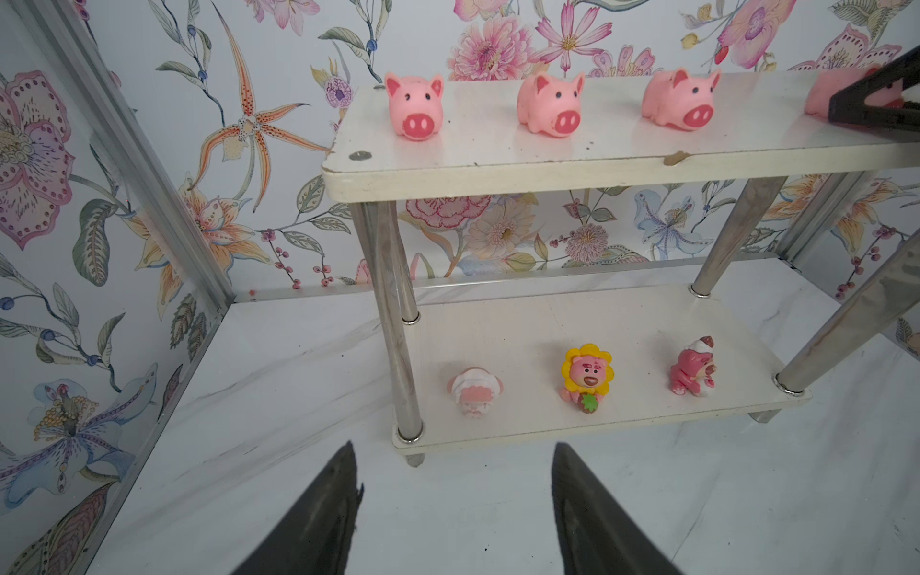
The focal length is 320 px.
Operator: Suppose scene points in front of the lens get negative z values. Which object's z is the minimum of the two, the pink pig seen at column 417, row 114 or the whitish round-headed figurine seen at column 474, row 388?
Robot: the whitish round-headed figurine
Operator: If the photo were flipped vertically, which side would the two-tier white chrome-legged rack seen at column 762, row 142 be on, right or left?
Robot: right
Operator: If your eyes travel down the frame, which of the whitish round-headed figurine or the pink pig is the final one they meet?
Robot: the whitish round-headed figurine
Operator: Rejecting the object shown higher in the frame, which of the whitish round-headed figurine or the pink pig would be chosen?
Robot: the whitish round-headed figurine
